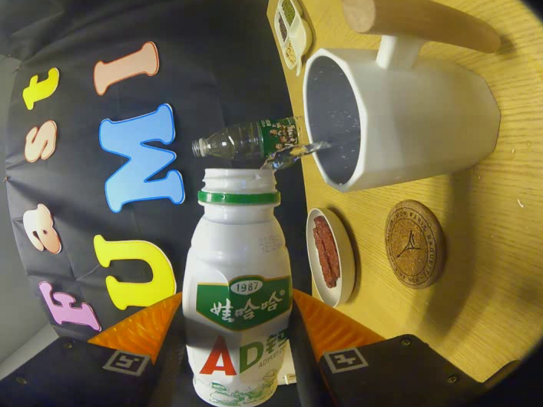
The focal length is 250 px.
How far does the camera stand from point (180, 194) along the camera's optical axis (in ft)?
2.27

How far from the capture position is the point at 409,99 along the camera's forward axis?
0.262ft

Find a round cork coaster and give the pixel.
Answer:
[415, 245]

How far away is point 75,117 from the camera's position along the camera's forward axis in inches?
24.18

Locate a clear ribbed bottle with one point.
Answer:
[249, 140]

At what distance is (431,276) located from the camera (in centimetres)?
17.1

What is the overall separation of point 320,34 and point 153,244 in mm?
744

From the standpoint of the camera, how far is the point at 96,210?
674mm

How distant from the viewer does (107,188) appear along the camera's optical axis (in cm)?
66.7

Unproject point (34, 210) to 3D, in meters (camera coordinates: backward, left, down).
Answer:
(-0.643, 0.897, 0.045)

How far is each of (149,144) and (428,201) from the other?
0.72m

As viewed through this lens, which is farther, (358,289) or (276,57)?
(276,57)

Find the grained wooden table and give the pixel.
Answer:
[532, 159]

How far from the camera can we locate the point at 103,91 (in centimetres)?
60.8

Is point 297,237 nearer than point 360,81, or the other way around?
point 360,81

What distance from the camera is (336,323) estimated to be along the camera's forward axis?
10.1 centimetres

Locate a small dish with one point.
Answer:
(331, 256)

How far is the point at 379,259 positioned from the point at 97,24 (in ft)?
3.91

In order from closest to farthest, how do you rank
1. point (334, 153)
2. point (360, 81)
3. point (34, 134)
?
point (360, 81) < point (334, 153) < point (34, 134)

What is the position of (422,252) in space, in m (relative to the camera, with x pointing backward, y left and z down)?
(-0.186, -0.131, 0.049)

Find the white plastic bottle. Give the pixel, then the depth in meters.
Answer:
[239,289], 0.097 meters

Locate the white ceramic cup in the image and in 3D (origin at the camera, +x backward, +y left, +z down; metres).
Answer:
(395,118), at (-0.082, -0.048, -0.035)
